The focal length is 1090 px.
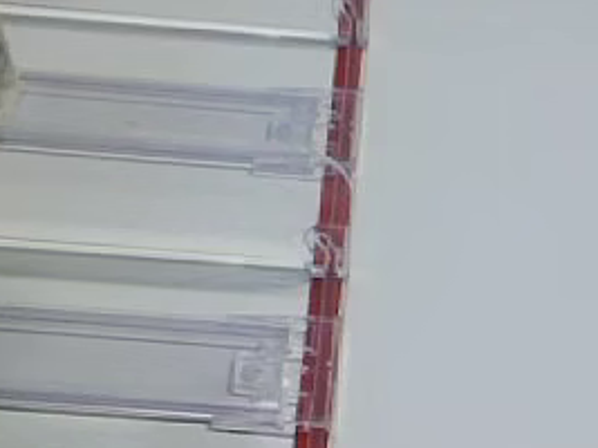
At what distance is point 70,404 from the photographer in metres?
0.33

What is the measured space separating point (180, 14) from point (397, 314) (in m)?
0.17

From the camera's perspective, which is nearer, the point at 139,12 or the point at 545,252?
the point at 545,252

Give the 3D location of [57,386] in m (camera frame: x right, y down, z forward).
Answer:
(-0.072, 0.049, 0.333)

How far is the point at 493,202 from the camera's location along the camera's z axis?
1.253 feet

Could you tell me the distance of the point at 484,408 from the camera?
327 mm

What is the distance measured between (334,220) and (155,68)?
3.95 inches

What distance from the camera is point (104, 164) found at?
0.39 m

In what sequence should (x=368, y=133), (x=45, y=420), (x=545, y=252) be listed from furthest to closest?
(x=368, y=133) > (x=545, y=252) > (x=45, y=420)

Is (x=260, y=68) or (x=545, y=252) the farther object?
(x=260, y=68)

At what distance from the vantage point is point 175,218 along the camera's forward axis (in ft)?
1.23

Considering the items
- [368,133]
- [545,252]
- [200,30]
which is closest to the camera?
[545,252]

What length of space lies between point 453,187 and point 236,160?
0.255ft

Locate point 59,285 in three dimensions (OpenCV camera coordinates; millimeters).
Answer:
(-76, 20, 358)

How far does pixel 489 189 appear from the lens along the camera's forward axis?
386 millimetres

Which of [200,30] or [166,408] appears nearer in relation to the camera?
[166,408]

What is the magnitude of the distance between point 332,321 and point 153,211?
7.6 centimetres

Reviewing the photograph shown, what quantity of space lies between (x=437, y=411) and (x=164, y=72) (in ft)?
0.57

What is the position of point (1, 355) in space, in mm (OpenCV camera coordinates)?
(-90, 40, 340)

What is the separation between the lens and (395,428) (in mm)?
323

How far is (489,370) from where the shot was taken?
33.6 centimetres

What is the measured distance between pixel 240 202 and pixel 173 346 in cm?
6.3

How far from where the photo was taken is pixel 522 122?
0.41 metres
